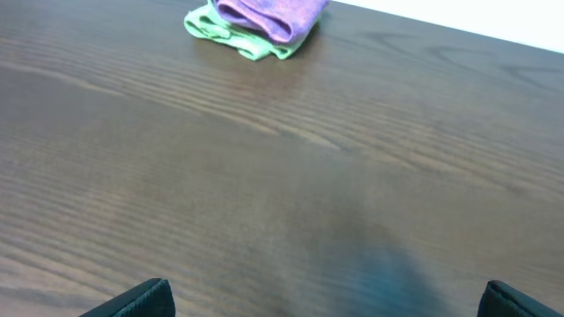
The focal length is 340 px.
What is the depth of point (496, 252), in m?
0.263
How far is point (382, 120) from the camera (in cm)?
35.4
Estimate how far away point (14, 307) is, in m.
0.193
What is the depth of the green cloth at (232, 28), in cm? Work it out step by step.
True size ≈ 12.7 cm
Edge pixels: (194, 10), (290, 56)
Size in pixels = √((290 − 194)² + (56 − 10)²) = 106 px
Distance from the camera = focal length × true size / size in pixels = 340 × 12.7 / 106 = 40.7 cm
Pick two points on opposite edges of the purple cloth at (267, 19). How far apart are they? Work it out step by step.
True size ≈ 11.2 cm
Edge pixels: (224, 19), (316, 19)
Size in pixels = 316 − 224 = 92 px
